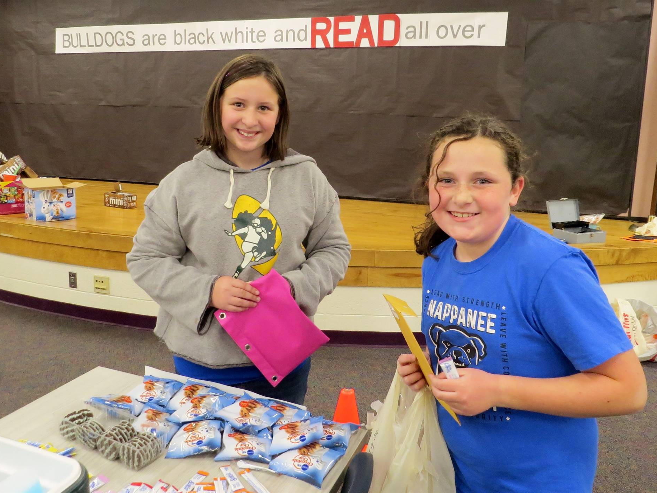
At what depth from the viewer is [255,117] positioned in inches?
50.5

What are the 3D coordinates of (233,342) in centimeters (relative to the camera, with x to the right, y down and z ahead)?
(-23, 23, 131)

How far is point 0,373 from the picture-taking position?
2682 mm

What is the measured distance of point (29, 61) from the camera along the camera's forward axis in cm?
526

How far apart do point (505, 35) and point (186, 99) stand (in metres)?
2.73

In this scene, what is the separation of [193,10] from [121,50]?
83 cm

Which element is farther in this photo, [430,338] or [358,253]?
[358,253]

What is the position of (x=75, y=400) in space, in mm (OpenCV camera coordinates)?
(-541, 328, 1153)

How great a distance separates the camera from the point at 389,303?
1000 mm

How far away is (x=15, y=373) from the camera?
2.68 metres

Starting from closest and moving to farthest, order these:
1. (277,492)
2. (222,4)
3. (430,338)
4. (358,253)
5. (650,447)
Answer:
(277,492) → (430,338) → (650,447) → (358,253) → (222,4)

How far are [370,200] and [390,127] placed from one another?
2.05 feet

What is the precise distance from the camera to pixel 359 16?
429 centimetres

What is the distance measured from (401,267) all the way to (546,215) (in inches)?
76.1

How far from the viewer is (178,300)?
1.26 metres

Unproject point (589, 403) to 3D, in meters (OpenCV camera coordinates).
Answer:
(0.41, 0.25, 0.85)

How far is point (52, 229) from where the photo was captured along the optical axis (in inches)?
122

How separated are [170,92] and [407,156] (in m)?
2.21

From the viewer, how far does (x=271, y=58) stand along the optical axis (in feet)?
14.8

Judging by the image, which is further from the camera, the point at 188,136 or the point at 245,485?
the point at 188,136

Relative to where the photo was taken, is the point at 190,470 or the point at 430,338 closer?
the point at 190,470

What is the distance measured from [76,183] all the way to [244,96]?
2.54m

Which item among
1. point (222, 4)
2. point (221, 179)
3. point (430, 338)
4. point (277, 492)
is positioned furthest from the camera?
point (222, 4)
